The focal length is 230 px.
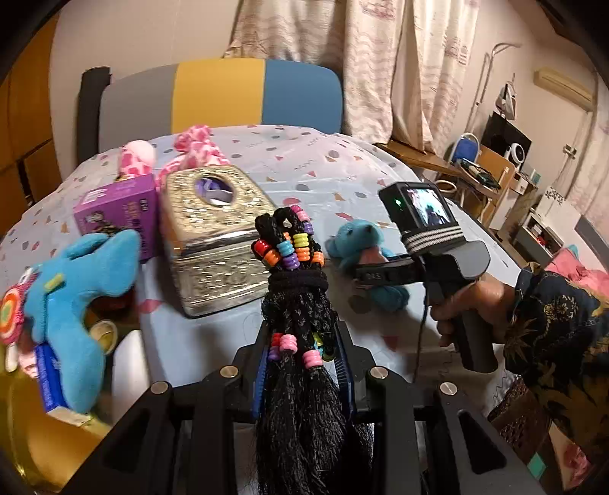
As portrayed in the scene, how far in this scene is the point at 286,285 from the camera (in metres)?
0.12

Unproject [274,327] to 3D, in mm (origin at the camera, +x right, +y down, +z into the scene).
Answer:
(-14, 30, 110)

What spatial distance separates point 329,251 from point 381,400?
291mm

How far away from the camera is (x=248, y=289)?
23.8 cm

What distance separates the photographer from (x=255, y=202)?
22.6 cm

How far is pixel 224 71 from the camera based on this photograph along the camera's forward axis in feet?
2.17

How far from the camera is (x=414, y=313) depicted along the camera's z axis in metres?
0.28

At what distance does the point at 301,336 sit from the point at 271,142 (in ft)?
2.27

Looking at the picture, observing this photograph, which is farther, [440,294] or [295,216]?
[440,294]

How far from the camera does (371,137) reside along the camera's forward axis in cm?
97.3

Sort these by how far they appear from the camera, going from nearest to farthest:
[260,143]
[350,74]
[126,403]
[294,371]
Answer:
[294,371]
[126,403]
[260,143]
[350,74]

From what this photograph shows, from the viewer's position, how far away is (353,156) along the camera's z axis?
0.60 m

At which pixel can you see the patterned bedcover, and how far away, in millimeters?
[324,168], 557 millimeters

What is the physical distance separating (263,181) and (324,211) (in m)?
0.16

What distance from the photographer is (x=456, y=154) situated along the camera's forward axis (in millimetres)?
1454

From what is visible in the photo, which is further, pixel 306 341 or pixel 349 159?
pixel 349 159

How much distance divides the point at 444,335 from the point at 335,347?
0.18 m

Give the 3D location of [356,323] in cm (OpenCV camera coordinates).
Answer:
(6.3, 6.7, 26.1)
